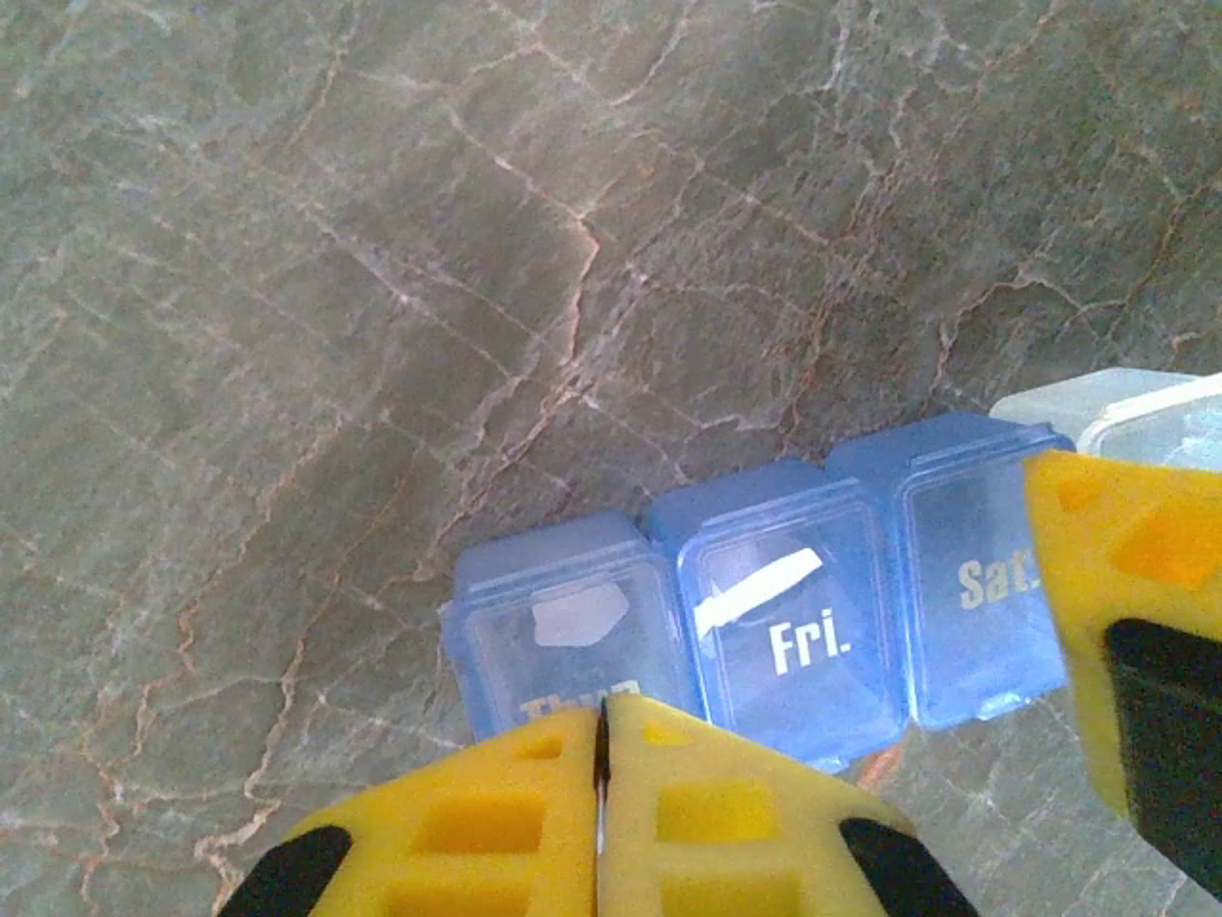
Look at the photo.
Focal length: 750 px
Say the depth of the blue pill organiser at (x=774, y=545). 9.8 centimetres
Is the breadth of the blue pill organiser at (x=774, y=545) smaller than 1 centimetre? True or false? false
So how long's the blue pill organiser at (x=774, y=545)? 4.4 centimetres
